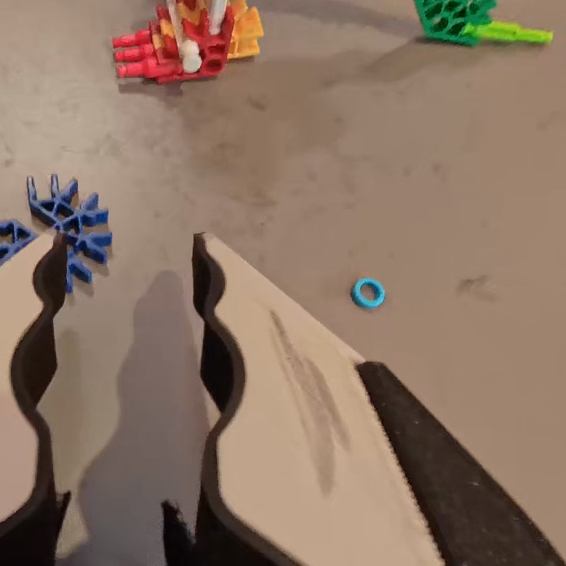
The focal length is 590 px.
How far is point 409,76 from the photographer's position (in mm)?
235

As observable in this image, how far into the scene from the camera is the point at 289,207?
0.199 meters

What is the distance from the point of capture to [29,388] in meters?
0.089

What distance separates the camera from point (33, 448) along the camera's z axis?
0.071 m

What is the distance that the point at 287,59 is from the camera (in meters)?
0.222

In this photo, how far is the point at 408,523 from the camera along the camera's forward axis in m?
0.074

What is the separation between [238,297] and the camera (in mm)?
112

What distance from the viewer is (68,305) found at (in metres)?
0.163

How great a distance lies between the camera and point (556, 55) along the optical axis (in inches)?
10.20
